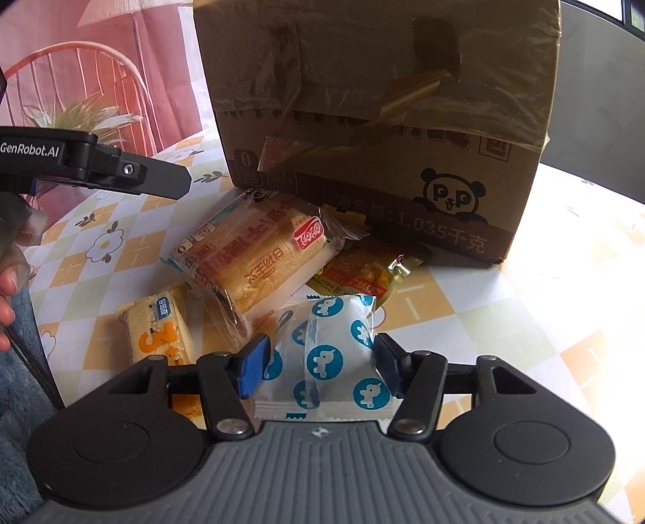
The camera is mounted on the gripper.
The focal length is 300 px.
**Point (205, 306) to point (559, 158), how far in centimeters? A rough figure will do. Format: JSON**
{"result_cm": 164}

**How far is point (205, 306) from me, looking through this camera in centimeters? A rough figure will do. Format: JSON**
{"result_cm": 21}

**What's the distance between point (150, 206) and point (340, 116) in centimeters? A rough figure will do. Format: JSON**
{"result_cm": 27}

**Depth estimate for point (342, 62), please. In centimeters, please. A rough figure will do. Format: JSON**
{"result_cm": 17}

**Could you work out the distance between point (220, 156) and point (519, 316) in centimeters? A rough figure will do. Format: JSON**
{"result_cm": 43}

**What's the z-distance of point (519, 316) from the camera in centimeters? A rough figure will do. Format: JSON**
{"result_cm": 17}

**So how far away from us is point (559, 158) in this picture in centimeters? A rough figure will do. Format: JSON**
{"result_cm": 107}

